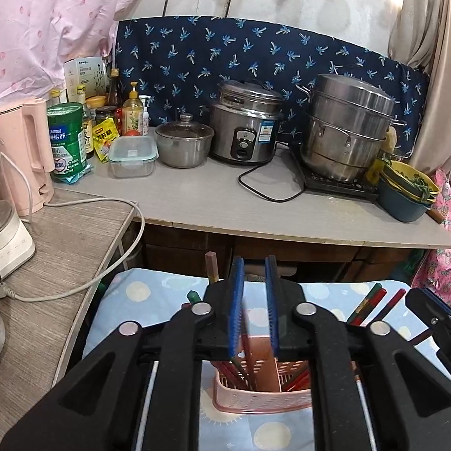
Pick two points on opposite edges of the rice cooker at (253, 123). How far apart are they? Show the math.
True size ≈ 23.1 cm
Opposite edges: (209, 120), (279, 126)
Size in the image = √((279 - 209)² + (126 - 120)²) = 70 px
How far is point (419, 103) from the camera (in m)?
0.875
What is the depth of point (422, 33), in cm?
71.3
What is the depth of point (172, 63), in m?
0.843
